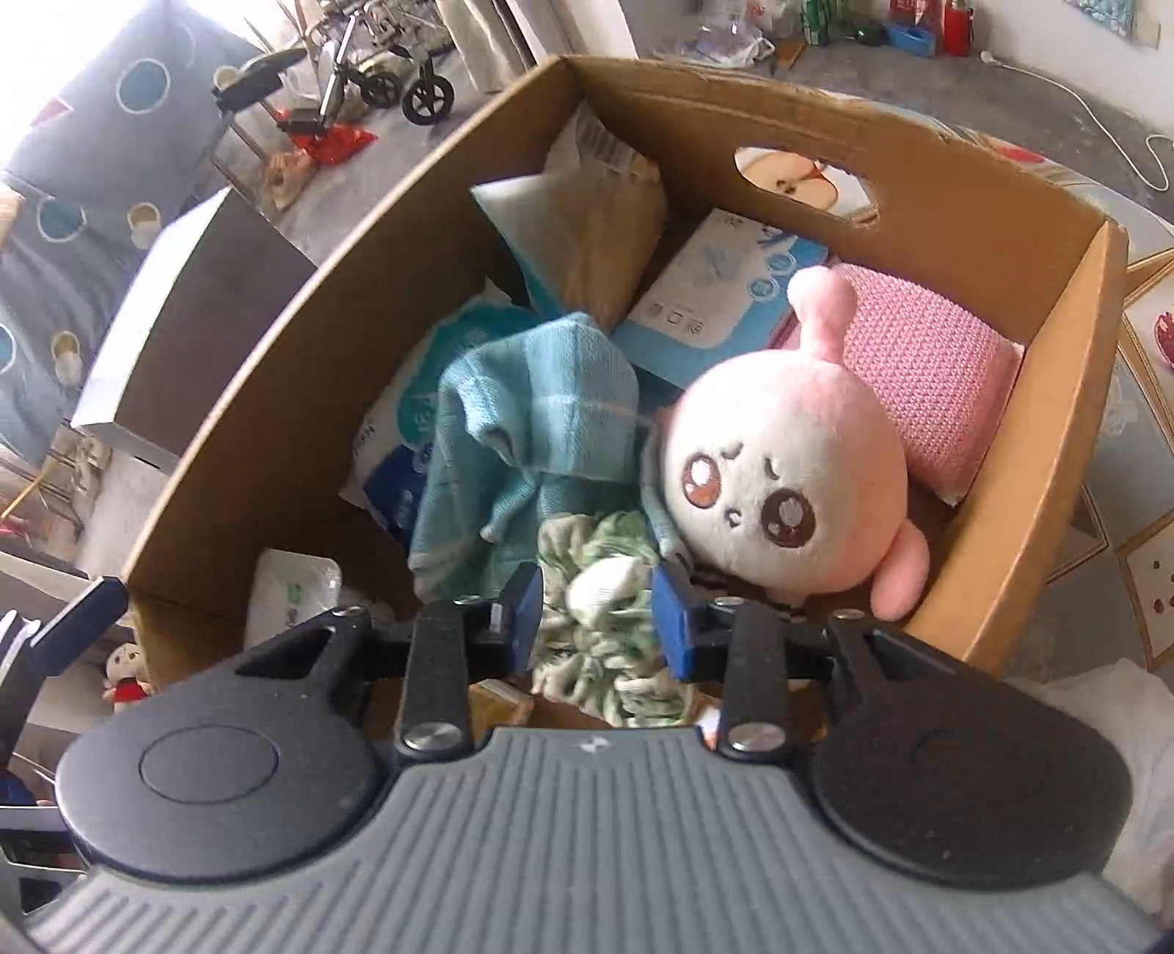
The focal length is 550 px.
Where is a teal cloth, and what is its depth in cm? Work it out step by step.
Location: (540, 428)
Endpoints: (424, 492), (638, 416)
Size in pixels = √((638 − 424)² + (492 − 416)²) = 227 px
Actual size ≈ 9.6 cm
Distance from the camera = focal length × actual size / size in pixels = 550 × 9.6 / 227 = 23.3 cm
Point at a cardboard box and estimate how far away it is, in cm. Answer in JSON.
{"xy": [963, 223], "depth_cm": 18.4}
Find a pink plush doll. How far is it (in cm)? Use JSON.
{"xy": [784, 478], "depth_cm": 17.5}
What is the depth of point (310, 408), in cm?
24.9
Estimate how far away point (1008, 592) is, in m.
0.104
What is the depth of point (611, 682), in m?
0.161
